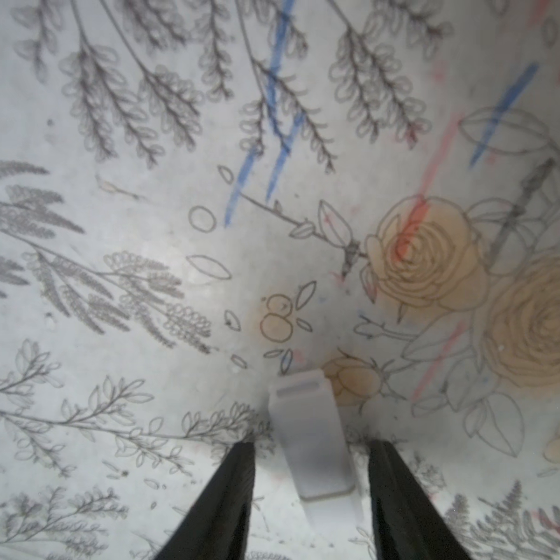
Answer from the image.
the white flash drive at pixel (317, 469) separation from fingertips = 0.5 centimeters.
